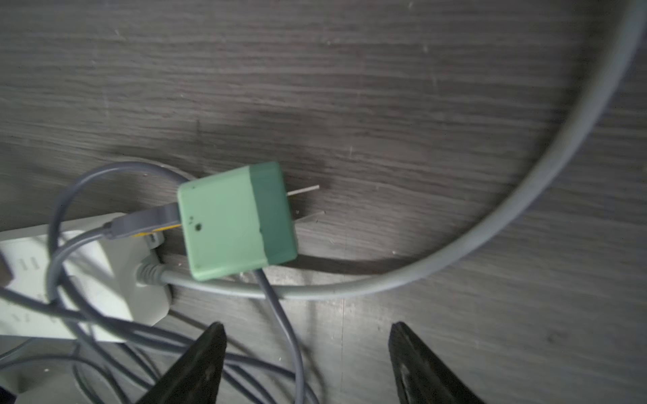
### Check whether the green charger at (234, 205) sits less than 3.2 cm away from the jaw tips.
no

### What is the fingertip distance to the white power strip at (102, 265)?
12.7 cm

